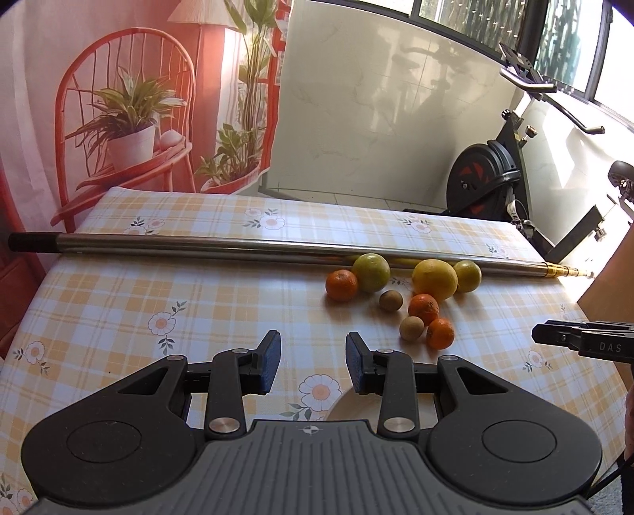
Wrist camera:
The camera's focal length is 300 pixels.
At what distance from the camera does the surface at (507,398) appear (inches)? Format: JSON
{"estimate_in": 2.4}
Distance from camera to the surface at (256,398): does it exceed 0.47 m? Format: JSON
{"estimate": false}
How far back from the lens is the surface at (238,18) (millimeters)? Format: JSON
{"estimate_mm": 620}
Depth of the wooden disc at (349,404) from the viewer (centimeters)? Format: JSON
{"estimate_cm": 23.5}
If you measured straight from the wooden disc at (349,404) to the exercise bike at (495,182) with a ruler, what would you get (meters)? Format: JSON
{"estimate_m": 1.200}
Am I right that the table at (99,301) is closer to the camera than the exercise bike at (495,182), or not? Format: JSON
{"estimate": true}
